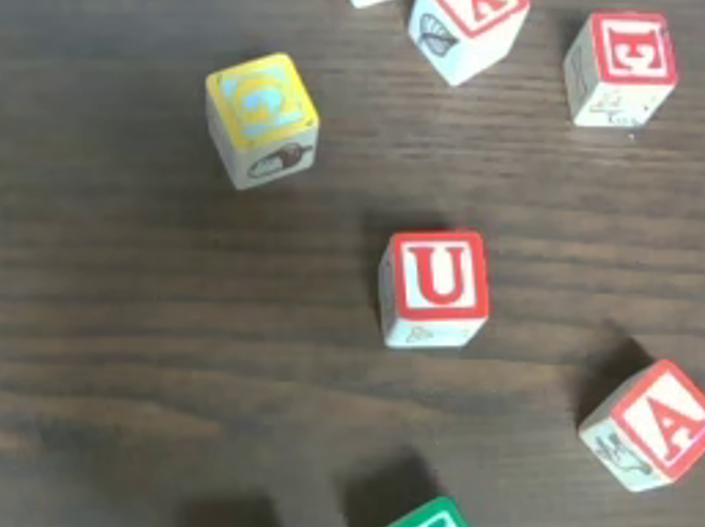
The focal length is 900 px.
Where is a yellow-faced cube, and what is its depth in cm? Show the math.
Location: (261, 102)
Opposite edges: (242, 63), (281, 174)
Size in pixels = √((281 - 242)² + (174 - 63)²) = 118 px
Real size ≈ 3.9 cm
Depth = focal length × real size / size in pixels = 900 × 3.9 / 118 = 29.7 cm
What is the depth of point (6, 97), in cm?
31.8
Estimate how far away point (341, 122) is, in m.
0.333
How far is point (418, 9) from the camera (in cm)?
32.9
